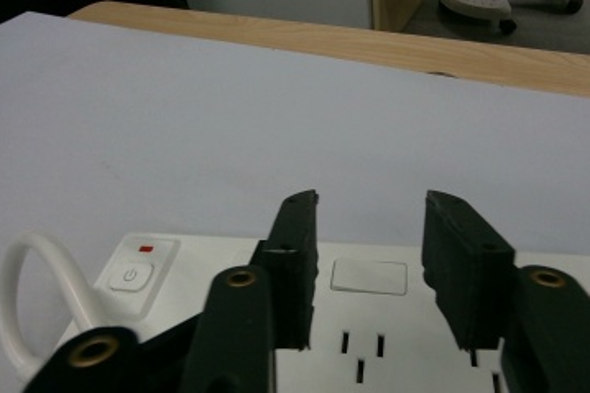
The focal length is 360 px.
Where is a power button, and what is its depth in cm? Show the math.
Pixel: (130, 275)
Opposite edges: (131, 263), (131, 290)
Size in pixels = 290 − 263 = 27 px
Physical size ≈ 1.2 cm
Depth = focal length × physical size ÷ size in pixels = 360 × 1.2 ÷ 27 = 16.0 cm
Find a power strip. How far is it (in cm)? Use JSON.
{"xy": [385, 349], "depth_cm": 12.4}
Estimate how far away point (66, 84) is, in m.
0.333
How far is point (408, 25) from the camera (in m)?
1.621
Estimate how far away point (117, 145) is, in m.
0.261
